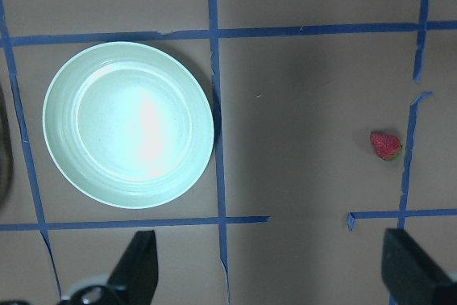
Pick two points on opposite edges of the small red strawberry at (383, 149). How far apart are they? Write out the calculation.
Actual span ≈ 3.0 cm
Edge pixels: (382, 158), (387, 134)
Span in pixels = √((387 − 382)² + (158 − 134)²) = 25 px
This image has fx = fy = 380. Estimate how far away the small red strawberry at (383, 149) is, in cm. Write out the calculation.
Depth = focal length × actual span ÷ span in pixels = 380 × 3.0 ÷ 25 = 45.6 cm
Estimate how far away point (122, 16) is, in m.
0.426
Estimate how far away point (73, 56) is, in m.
0.417
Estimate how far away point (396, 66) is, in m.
0.446
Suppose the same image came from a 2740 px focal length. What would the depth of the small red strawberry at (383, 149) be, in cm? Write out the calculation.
Depth = focal length × actual span ÷ span in pixels = 2740 × 3.0 ÷ 25 = 328.8 cm
